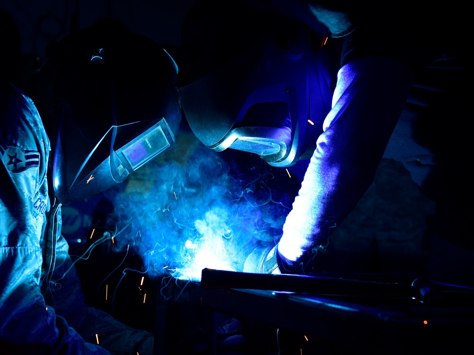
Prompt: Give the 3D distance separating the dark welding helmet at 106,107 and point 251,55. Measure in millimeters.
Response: 279 mm.

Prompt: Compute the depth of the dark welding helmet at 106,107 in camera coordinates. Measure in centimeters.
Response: 65.6 cm.

